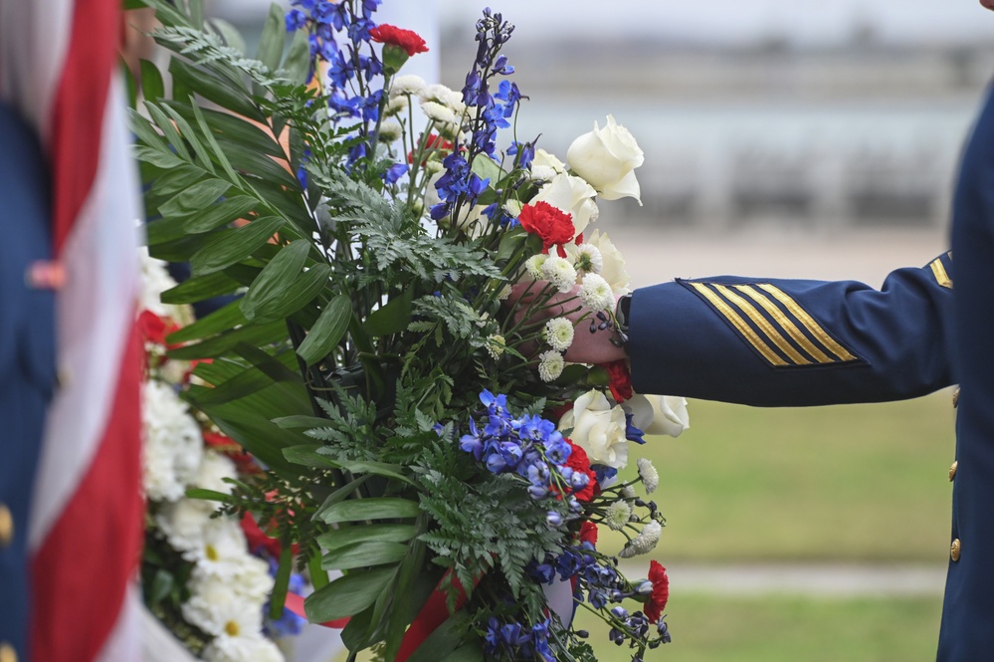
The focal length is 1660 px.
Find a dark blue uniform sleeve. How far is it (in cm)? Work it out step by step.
Position in the image: (795, 337)
Edge pixels: (628, 346), (950, 331)
Size in the image = √((950 − 628)² + (346 − 331)²) = 322 px
Actual size ≈ 35.0 cm
Depth = focal length × actual size / size in the image = 1660 × 35.0 / 322 = 180.4 cm
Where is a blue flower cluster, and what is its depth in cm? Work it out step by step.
Position in the image: (483, 118)
Edge pixels: (457, 212), (500, 15)
Size in the image = √((500 − 457)² + (212 − 15)²) = 202 px
Actual size ≈ 20.2 cm
Depth = focal length × actual size / size in the image = 1660 × 20.2 / 202 = 166.0 cm
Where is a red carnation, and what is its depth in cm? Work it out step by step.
Position in the image: (582, 468)
Edge pixels: (571, 441), (589, 500)
Size in the image = √((589 − 571)² + (500 − 441)²) = 62 px
Actual size ≈ 5.8 cm
Depth = focal length × actual size / size in the image = 1660 × 5.8 / 62 = 155.3 cm
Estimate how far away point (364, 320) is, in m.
1.671
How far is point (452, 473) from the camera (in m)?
1.584
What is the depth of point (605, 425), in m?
1.637
